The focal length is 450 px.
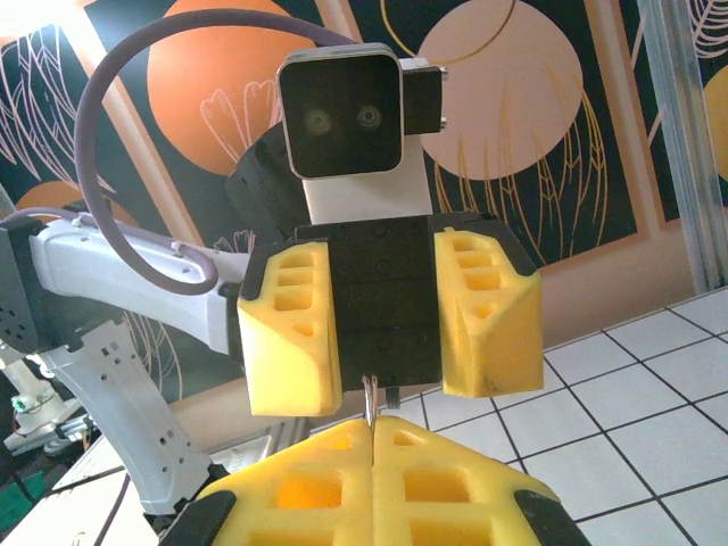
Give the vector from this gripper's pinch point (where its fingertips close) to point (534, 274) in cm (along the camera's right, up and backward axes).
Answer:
(4.6, 3.5, -3.3)

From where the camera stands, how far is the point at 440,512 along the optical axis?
5.9cm

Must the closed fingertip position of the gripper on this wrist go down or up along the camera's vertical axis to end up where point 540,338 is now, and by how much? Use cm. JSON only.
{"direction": "up", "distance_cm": 1.8}

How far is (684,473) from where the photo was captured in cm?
43.0

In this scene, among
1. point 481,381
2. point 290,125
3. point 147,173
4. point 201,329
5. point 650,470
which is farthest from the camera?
point 147,173

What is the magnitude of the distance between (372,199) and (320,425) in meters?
0.667

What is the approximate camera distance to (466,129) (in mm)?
678

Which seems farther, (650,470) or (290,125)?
(650,470)

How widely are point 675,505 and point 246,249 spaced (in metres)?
0.626

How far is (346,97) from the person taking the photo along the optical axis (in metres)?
0.155

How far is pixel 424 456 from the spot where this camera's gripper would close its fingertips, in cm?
2.2

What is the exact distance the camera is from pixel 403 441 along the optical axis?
0.081 metres

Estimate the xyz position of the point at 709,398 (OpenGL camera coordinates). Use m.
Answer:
(0.387, -0.136, -0.498)

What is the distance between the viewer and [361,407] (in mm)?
764

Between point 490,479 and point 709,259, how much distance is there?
83.0cm

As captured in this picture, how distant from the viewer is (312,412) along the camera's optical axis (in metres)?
0.107

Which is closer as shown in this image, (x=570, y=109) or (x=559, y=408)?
(x=559, y=408)

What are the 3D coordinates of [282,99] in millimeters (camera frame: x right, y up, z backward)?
(-28, 61, -154)

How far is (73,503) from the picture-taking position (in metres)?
0.838

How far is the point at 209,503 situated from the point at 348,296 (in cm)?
11.8

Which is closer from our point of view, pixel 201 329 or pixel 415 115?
pixel 415 115

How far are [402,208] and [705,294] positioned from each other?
0.710 metres

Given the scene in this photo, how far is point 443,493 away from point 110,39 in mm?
775

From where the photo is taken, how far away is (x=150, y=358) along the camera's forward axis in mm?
787

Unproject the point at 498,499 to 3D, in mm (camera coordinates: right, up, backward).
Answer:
(18, -30, -61)

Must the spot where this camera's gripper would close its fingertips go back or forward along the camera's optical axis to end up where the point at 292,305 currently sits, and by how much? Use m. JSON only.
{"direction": "forward", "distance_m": 0.033}

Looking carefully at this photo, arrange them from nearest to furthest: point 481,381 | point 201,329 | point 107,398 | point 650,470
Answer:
point 481,381 → point 201,329 → point 107,398 → point 650,470
